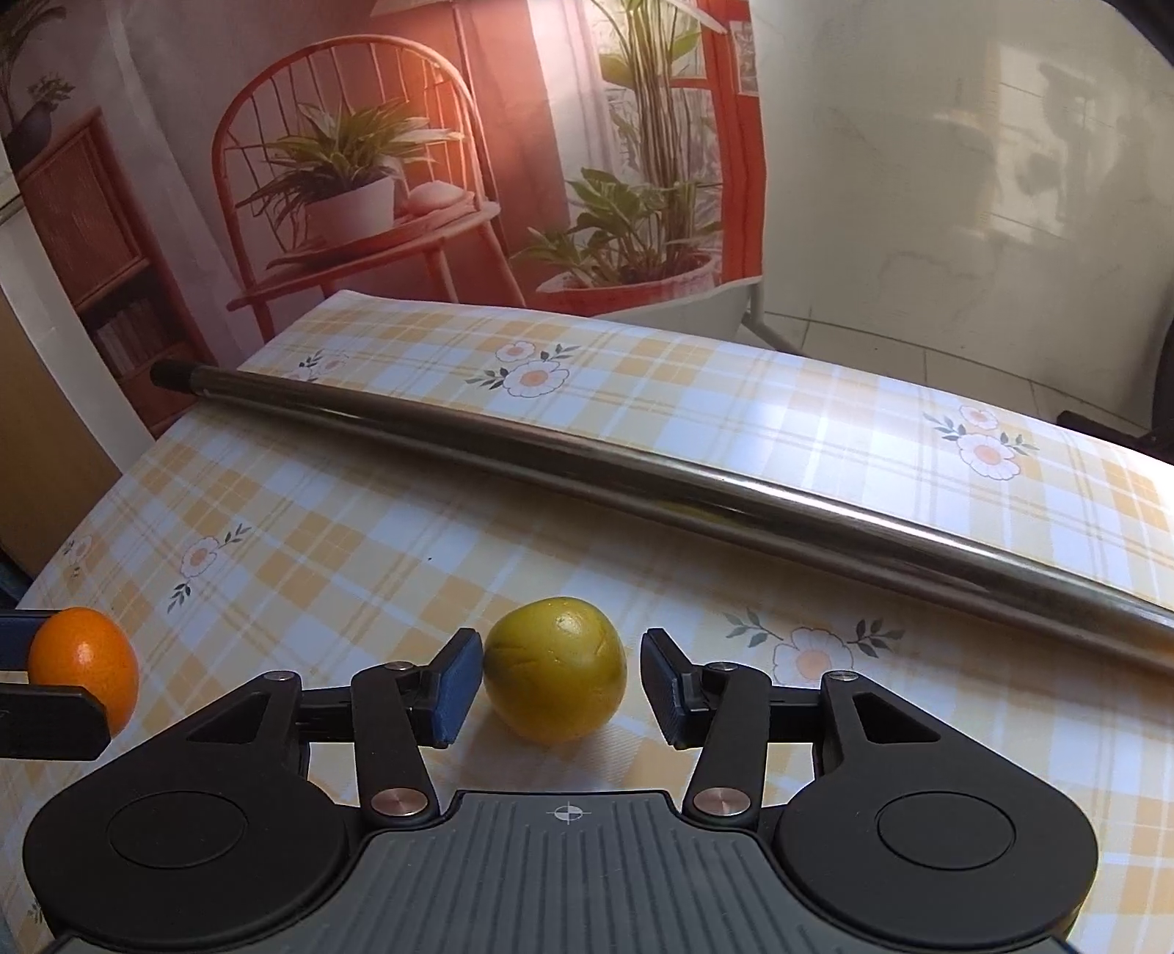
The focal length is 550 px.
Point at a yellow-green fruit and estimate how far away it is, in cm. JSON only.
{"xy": [555, 668], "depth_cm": 13.6}
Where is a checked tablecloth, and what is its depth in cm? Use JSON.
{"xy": [367, 529], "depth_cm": 26.2}
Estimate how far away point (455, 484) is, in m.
0.271
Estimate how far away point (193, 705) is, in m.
0.205
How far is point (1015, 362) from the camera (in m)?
0.927
